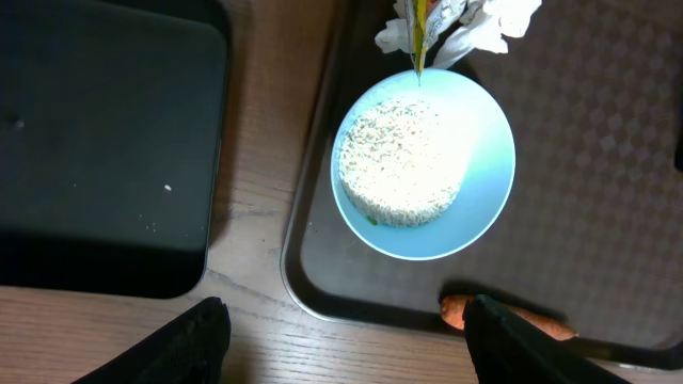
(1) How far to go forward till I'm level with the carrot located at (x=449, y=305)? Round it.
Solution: Close to 5 inches.
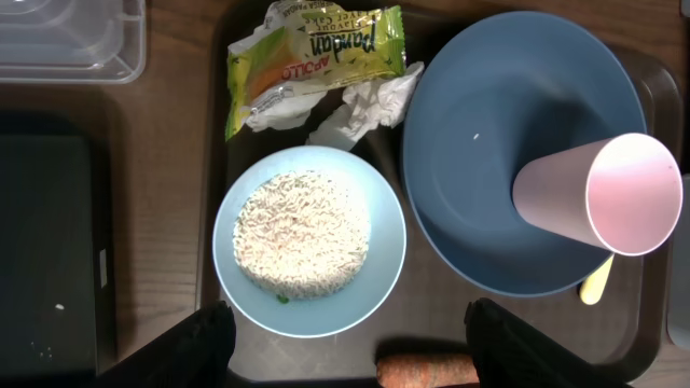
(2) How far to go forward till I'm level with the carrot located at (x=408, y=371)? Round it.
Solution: Close to 4 inches.
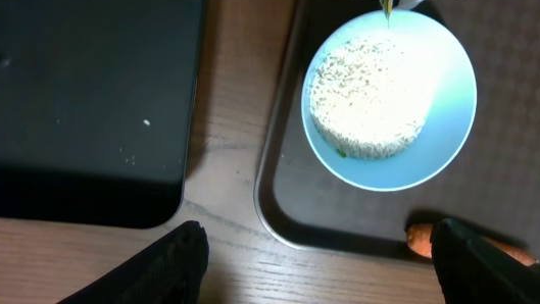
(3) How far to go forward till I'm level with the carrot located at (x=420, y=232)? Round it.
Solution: Close to 5 inches.
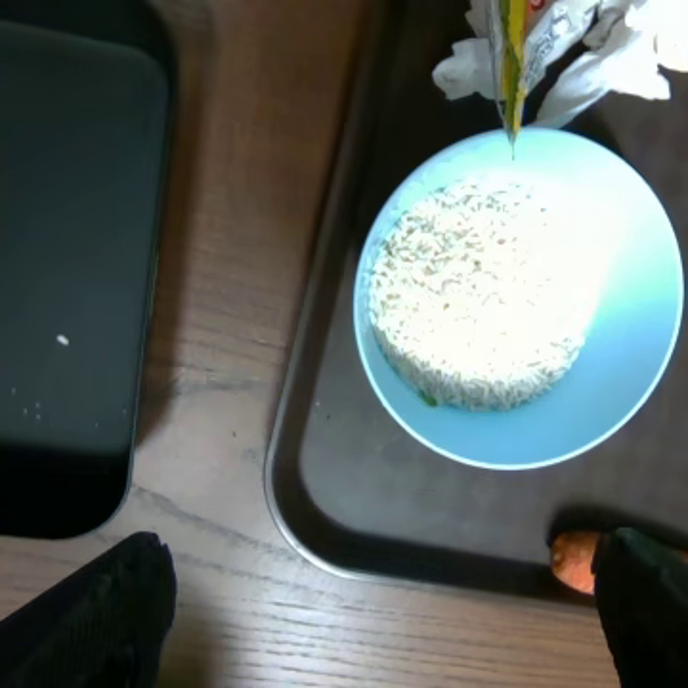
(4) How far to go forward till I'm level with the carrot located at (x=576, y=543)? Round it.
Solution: Close to 5 inches.
